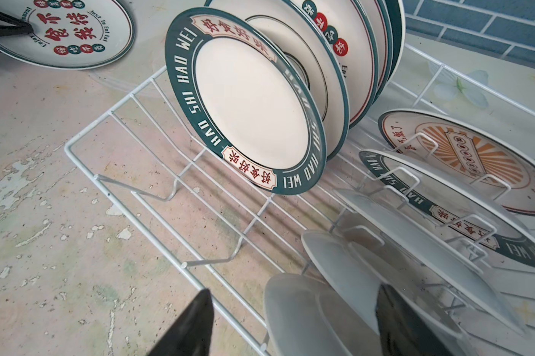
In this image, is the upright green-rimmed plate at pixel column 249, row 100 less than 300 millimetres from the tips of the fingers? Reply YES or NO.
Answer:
YES.
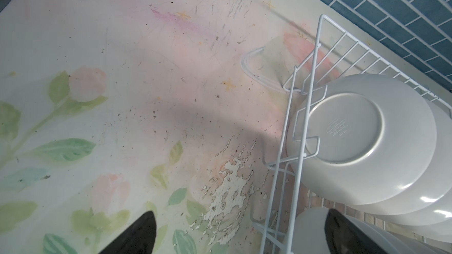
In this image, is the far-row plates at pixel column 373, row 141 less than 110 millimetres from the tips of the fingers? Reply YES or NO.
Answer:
NO.
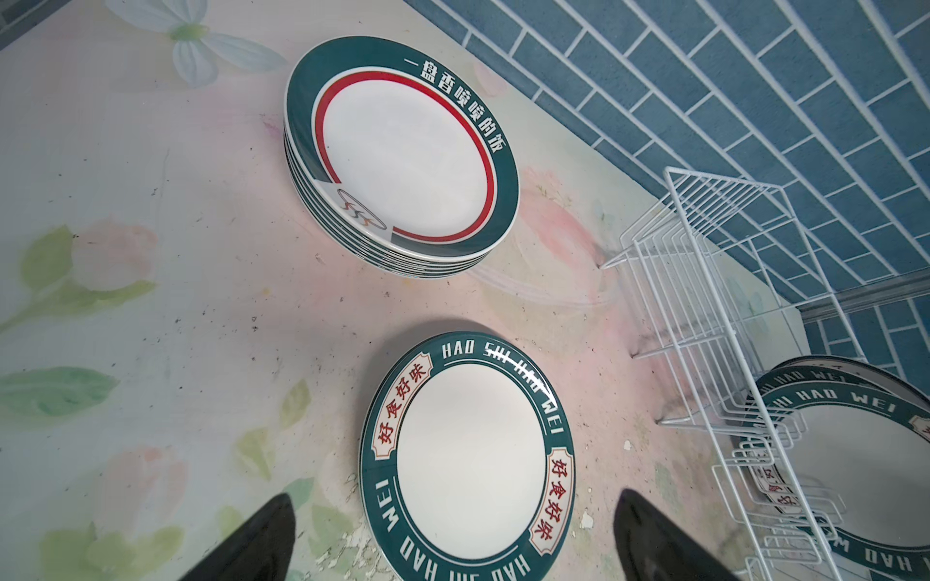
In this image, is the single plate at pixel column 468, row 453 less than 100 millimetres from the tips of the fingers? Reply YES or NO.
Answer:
NO.
